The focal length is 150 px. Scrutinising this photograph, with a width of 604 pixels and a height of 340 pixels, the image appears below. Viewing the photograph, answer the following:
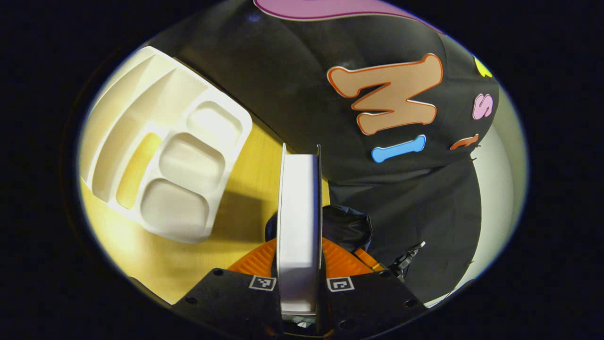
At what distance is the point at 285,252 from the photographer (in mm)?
84

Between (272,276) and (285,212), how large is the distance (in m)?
0.049

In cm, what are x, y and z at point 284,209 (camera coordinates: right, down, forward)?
(-1.1, 2.9, 9.7)

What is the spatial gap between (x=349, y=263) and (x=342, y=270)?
1.1 cm

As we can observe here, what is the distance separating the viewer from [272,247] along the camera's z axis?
0.344 ft

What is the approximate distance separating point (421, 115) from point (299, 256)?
0.597 m

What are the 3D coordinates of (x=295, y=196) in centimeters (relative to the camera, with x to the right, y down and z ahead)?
(-0.4, 1.9, 10.2)

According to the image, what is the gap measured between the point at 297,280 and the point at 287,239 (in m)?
0.035

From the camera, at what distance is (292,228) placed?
0.092m

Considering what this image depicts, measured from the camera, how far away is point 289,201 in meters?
0.100

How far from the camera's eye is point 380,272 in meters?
0.061

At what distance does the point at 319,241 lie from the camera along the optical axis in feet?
0.287

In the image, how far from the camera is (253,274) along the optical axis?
0.066 meters

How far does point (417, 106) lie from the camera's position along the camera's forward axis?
341 millimetres

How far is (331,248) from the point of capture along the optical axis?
104 mm

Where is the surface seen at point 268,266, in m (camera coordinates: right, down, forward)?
(-0.021, 0.069, 0.077)
